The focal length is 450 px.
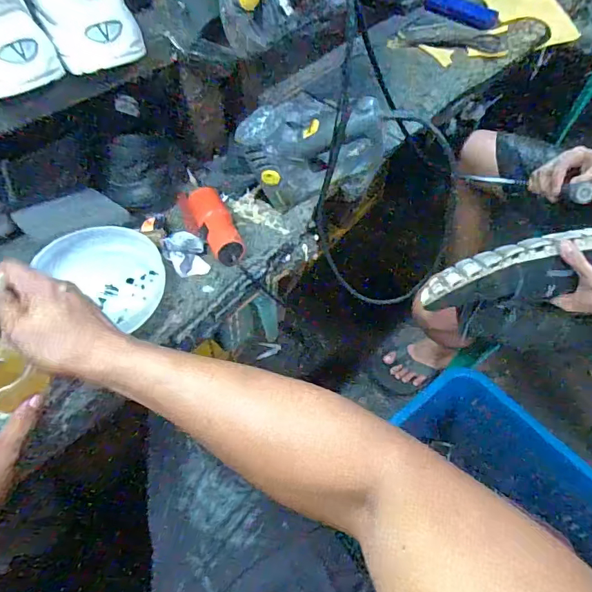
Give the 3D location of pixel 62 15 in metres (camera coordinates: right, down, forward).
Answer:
(-0.229, -0.276, 0.452)

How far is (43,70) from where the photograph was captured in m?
0.457

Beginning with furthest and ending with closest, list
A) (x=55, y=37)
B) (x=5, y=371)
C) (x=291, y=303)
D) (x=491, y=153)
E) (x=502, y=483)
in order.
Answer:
(x=291, y=303)
(x=491, y=153)
(x=502, y=483)
(x=55, y=37)
(x=5, y=371)

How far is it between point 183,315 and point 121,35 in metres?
0.307

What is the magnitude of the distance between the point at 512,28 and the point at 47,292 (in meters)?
1.011

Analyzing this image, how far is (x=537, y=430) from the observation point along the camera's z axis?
76.7cm

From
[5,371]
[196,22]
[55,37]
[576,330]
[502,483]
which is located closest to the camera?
[5,371]

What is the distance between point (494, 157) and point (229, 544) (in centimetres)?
84.7

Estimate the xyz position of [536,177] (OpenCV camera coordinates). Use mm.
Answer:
(393, -193, 718)

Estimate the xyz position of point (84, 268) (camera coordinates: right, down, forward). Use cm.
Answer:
(-25.2, -3.2, 54.1)

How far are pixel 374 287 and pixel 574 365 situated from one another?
1.400 ft

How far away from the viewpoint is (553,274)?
0.618 metres

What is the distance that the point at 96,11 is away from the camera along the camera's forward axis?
0.450 m

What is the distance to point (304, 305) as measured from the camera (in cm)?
107.6

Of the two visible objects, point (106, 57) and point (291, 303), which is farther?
point (291, 303)

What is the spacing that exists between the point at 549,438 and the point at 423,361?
1.172ft

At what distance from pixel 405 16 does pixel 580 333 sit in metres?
0.742

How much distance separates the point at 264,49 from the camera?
508 mm

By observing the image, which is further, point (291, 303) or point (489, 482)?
point (291, 303)

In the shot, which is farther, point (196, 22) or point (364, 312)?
point (364, 312)

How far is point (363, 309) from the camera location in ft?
3.612

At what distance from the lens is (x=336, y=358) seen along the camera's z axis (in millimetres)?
1104

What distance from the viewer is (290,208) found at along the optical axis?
26.01 inches
